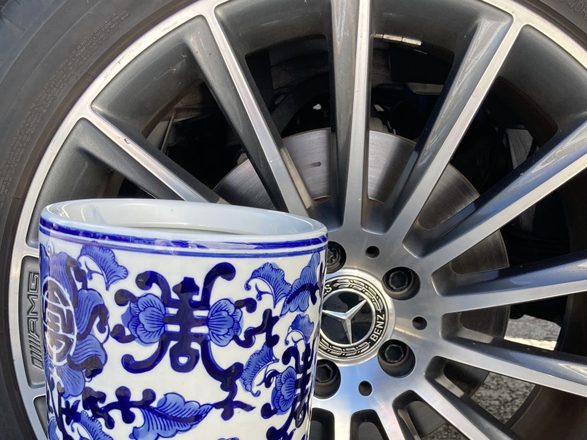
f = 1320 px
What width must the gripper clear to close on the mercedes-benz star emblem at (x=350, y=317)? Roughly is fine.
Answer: 7cm
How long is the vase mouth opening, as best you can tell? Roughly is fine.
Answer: 21cm
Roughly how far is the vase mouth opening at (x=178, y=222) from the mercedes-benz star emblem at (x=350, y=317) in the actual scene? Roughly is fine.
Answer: 18cm
